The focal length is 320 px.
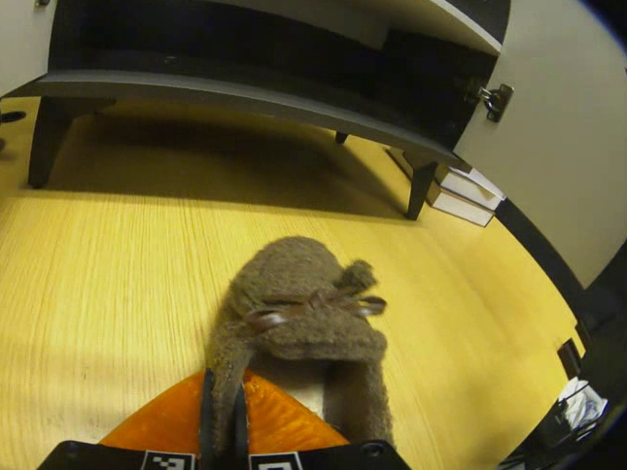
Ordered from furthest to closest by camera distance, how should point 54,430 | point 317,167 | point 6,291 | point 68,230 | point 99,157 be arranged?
point 317,167 → point 99,157 → point 68,230 → point 6,291 → point 54,430

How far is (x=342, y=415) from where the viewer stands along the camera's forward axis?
147 millimetres

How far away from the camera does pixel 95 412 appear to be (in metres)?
0.112

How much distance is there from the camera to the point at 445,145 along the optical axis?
369 millimetres

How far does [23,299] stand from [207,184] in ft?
0.731

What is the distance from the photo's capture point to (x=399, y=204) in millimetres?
462

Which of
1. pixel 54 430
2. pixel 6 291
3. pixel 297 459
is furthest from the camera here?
pixel 6 291

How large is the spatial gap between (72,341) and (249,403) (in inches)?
4.85

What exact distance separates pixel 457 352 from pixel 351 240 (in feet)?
0.585

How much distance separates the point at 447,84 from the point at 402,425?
43.9cm

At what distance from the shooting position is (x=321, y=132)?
1.962 ft

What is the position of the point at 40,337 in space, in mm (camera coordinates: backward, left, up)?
(-125, 162, -74)

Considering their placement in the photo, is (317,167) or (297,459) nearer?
(297,459)

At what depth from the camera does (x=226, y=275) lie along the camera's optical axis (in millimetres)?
232

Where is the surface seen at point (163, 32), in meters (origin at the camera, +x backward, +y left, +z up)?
(-0.294, 0.173, 0.311)

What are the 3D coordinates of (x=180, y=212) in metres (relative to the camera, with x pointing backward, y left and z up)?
(-0.264, 0.121, 0.024)

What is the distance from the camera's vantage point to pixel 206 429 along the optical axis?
0.274 ft

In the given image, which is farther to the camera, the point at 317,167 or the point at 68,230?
the point at 317,167

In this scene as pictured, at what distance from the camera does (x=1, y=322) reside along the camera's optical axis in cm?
11.4

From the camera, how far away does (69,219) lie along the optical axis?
0.660ft

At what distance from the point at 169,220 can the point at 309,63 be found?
1.118ft

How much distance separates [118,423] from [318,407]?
4.64 inches

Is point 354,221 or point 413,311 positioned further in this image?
point 354,221
